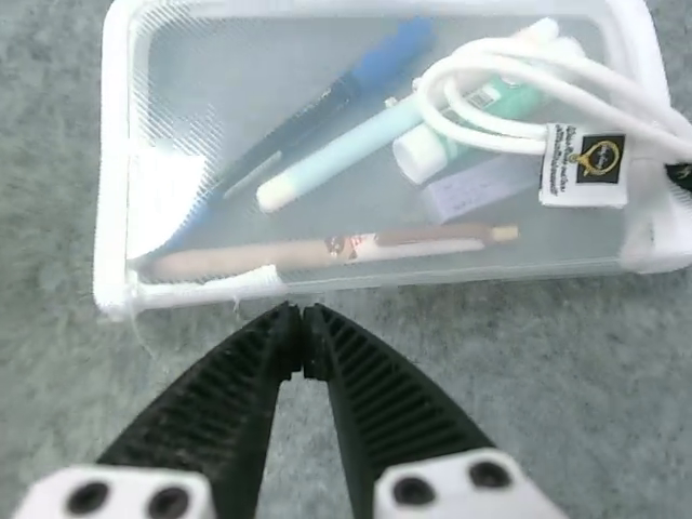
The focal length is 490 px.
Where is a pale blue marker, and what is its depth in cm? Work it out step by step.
Pixel: (346, 146)
Endpoints: (331, 141), (347, 167)
Size in pixels = √((347 - 331)² + (167 - 141)²) = 31 px
Physical size ≈ 1.3 cm
Distance = focal length · physical size / size in pixels = 490 · 1.3 / 31 = 20.5 cm
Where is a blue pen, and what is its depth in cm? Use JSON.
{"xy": [325, 103], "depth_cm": 20.3}
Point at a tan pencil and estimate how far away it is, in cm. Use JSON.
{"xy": [325, 252], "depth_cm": 19.4}
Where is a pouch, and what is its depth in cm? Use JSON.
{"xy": [196, 97], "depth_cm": 20.0}
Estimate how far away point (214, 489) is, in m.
0.076
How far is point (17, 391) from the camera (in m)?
0.180
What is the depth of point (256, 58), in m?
0.203
